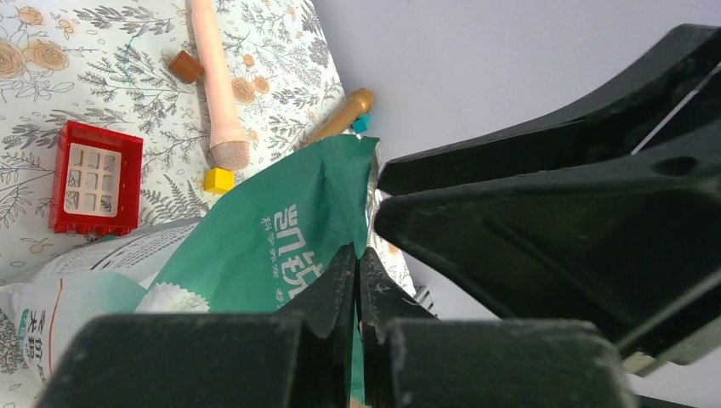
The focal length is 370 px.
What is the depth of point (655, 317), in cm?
9.8
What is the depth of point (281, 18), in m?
0.626
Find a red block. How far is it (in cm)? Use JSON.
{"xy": [99, 159], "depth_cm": 37.3}
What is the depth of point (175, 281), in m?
0.171
